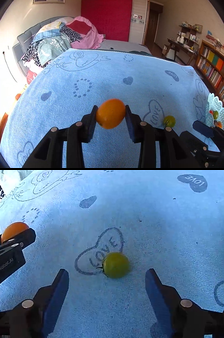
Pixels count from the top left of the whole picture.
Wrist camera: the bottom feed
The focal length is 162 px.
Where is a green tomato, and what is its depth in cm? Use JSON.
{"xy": [116, 265], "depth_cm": 16.9}
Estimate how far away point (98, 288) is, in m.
0.178
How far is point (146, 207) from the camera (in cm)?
25.7
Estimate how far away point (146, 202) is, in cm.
26.7
